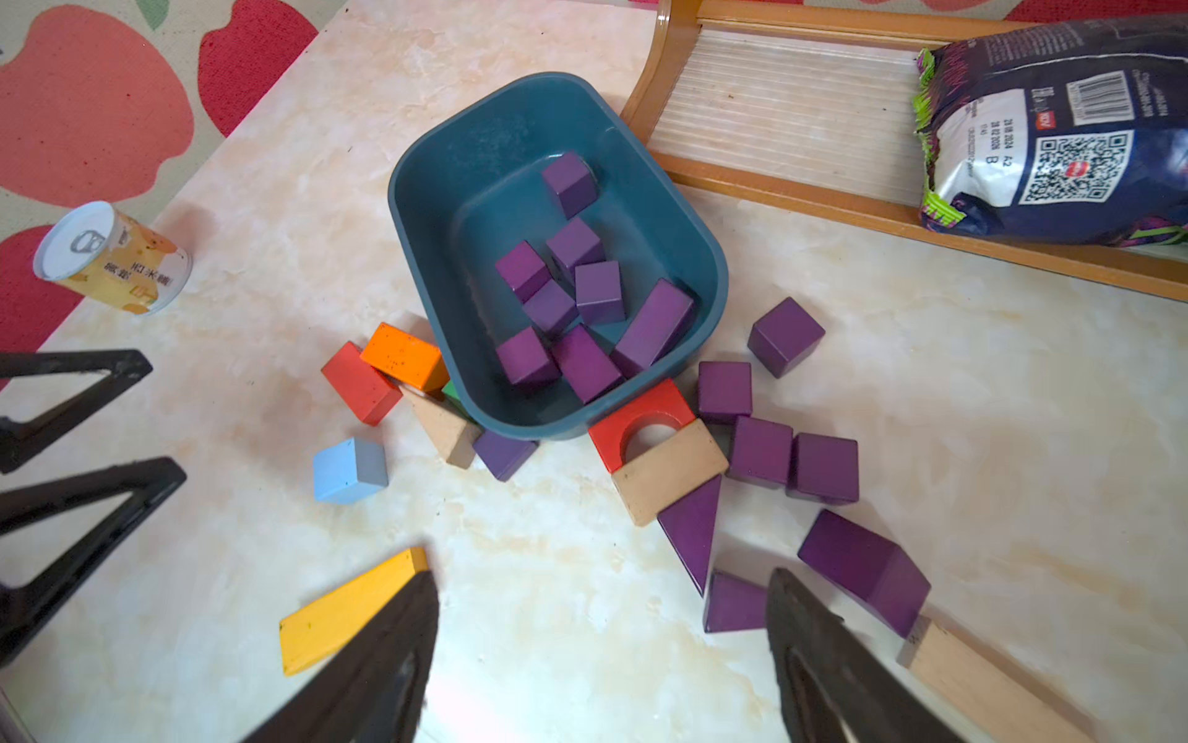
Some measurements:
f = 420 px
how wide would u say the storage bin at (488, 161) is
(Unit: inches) 6.5in.
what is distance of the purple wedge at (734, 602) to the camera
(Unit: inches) 7.9in.
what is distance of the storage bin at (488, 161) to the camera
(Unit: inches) 13.6in.
